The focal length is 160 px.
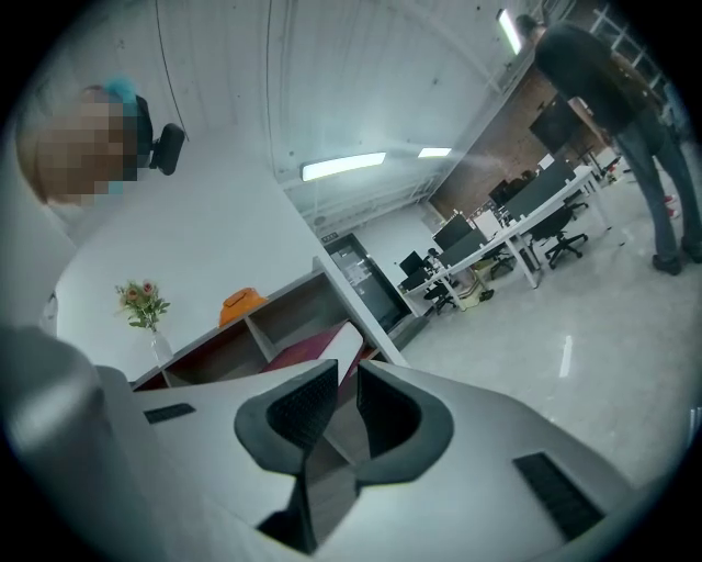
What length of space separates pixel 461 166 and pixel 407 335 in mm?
4602

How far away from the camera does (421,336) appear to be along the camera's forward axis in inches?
116.74

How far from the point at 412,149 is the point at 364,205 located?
1626mm

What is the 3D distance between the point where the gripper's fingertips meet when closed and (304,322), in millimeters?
482

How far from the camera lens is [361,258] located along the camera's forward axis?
4.031 metres

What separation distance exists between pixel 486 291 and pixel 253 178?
3.249 m

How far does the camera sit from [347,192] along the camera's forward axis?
2.912 meters

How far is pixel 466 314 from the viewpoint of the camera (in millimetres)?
2377

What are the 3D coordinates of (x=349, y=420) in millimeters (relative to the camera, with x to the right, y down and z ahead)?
(-4, 482, 460)

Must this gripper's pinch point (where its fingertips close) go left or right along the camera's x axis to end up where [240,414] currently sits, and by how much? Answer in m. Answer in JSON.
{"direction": "left", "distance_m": 0.032}

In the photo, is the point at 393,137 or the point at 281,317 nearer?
the point at 281,317

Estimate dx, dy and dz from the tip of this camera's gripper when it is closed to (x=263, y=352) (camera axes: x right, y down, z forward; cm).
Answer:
(-21.6, 13.8, 27.1)

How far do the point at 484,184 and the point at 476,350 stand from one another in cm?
414.4

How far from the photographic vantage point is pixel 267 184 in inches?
29.45

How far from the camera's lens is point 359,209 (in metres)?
3.713

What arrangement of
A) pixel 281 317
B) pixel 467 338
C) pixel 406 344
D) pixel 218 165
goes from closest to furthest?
pixel 281 317 < pixel 218 165 < pixel 467 338 < pixel 406 344

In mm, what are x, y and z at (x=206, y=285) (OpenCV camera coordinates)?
(-548, 27, 516)

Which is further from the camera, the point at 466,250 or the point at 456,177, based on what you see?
the point at 456,177

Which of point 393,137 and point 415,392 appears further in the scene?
point 393,137

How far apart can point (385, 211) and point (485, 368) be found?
4140mm

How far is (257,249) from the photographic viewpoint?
61.3 centimetres

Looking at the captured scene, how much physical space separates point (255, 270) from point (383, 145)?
2960 mm

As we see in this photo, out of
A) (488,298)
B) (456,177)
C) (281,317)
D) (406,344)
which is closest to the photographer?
(281,317)

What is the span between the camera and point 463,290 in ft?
8.366

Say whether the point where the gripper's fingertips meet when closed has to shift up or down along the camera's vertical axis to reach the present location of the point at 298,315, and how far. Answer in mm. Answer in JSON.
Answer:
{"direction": "down", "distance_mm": 76}

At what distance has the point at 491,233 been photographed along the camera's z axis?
167.5 cm

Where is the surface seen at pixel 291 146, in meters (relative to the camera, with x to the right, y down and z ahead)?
(-0.687, -1.535, 1.562)
